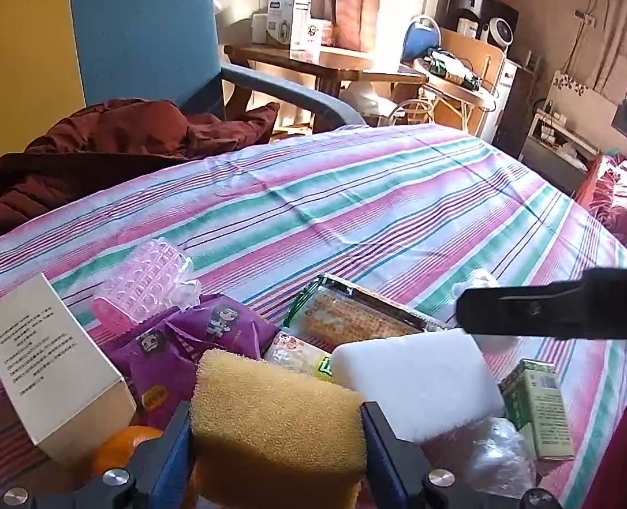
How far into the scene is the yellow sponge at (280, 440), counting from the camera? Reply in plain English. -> The z-distance from the camera to the yellow sponge at (280, 440) is 101mm.
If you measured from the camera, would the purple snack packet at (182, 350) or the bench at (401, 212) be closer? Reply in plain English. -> Measured from the camera, the closer of the purple snack packet at (182, 350) and the bench at (401, 212) is the purple snack packet.
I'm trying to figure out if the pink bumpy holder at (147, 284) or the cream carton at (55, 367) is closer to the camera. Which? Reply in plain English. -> Of the pink bumpy holder at (147, 284) and the cream carton at (55, 367), the camera is closer to the cream carton.
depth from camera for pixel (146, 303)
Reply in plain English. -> Seen from the camera, pixel (146, 303) lies at a depth of 189mm.
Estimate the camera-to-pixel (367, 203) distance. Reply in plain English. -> The range from the camera to pixel (367, 203) is 367mm.
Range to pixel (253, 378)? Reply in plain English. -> Pixel (253, 378) has a depth from the camera of 122mm.
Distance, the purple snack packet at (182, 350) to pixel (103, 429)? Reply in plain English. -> Measured point to point, the purple snack packet at (182, 350) and pixel (103, 429) are 56mm apart.
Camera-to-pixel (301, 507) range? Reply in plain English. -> Measured from the camera, pixel (301, 507) is 97mm away.
